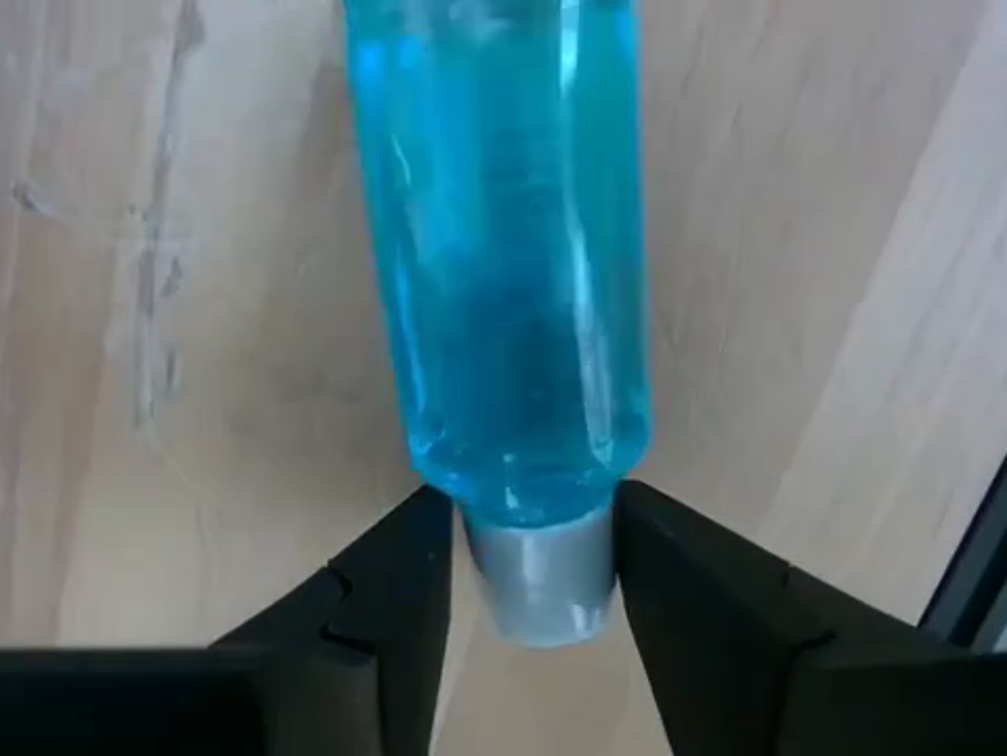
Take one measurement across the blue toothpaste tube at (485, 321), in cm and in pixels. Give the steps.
Physical size ≈ 3.4 cm
Edge pixels: (386, 325), (644, 317)
Apparent size = √((644 − 386)² + (325 − 317)²) = 258 px
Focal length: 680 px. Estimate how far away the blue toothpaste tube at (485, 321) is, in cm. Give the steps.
Depth = focal length × physical size / apparent size = 680 × 3.4 / 258 = 9.0 cm
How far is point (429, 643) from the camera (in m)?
0.084
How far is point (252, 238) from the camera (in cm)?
10.0
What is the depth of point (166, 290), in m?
0.101
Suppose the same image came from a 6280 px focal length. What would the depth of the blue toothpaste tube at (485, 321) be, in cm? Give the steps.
Depth = focal length × physical size / apparent size = 6280 × 3.4 / 258 = 82.8 cm
